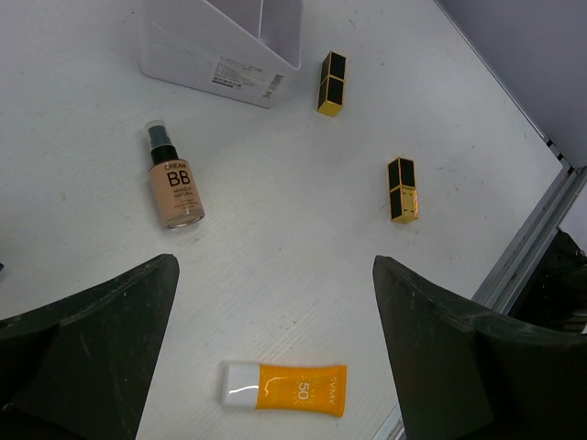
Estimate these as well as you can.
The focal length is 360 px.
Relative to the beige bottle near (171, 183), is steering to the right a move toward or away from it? away from
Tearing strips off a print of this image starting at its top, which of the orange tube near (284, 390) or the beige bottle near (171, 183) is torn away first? the beige bottle
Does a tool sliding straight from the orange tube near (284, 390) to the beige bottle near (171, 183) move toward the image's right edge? no
